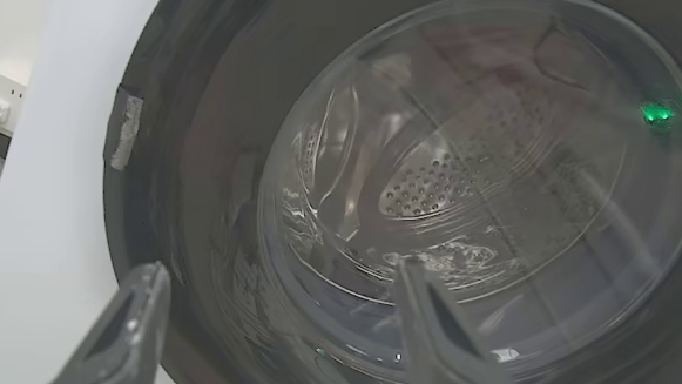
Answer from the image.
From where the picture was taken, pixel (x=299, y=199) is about 0.436 meters away.
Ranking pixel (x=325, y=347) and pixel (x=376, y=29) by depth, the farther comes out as pixel (x=325, y=347).
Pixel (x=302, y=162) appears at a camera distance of 0.423 meters.
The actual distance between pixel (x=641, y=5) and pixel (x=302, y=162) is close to 0.229 meters.
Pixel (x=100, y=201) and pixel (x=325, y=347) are 0.205 meters apart.
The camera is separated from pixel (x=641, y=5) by 0.350 meters.
